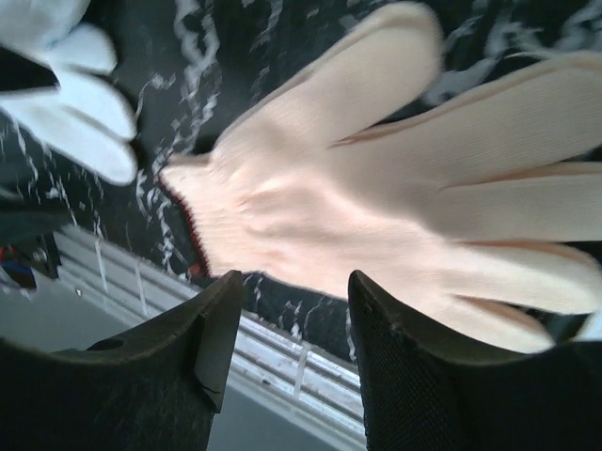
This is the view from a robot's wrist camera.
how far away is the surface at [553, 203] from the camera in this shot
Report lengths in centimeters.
Looks like 13.5 centimeters.
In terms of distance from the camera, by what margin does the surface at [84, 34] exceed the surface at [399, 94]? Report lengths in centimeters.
Depth difference is 6.4 centimeters.
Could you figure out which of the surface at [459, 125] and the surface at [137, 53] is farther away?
The surface at [137, 53] is further away.
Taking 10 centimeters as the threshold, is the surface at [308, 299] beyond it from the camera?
Yes.
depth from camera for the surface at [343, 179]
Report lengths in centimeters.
Looks like 16.9 centimeters.
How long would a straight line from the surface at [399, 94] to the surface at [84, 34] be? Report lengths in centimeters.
My estimate is 18.5 centimeters.
